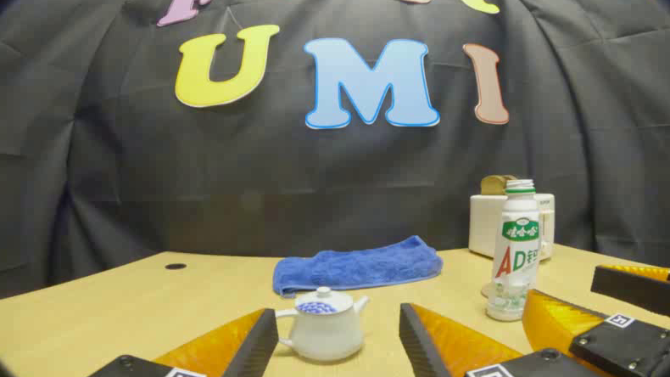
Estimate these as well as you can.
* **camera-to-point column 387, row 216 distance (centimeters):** 70.2
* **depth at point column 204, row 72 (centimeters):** 67.3
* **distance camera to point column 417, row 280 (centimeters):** 49.6
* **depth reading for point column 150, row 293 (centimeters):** 40.4
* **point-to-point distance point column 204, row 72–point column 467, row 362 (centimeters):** 87.1
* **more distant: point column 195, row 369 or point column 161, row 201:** point column 161, row 201
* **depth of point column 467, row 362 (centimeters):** 7.4
